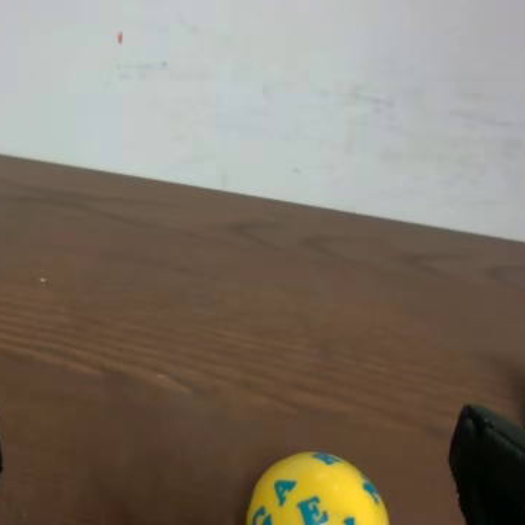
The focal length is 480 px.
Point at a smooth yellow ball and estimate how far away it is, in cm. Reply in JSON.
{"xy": [314, 490], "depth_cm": 20.3}
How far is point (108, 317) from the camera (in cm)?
38.0
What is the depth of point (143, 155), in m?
0.604
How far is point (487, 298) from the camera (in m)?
0.479
